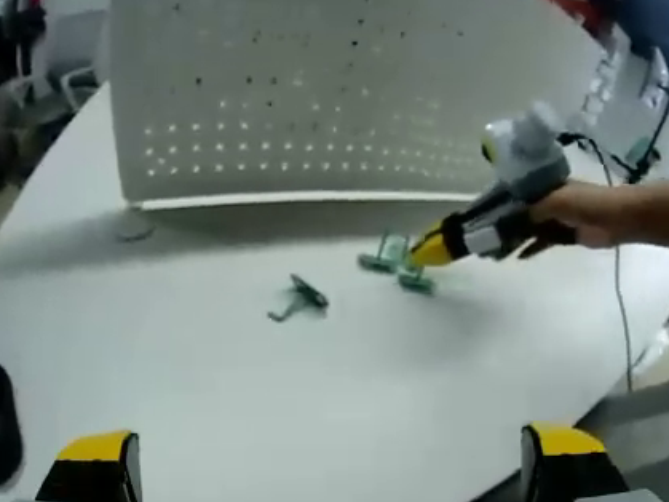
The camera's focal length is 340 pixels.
Where in the image do you see the pegboard, and how far from the camera (in m)? Answer can't see it if you can't see it.
339,59, 0.319 meters

Locate a lone hook with one point. Answer can't see it if you can't see it.
297,302

Would you say the white round table @ 211,429 sits under 0.39 meters away from the camera? Answer can't see it if you can't see it.
Yes

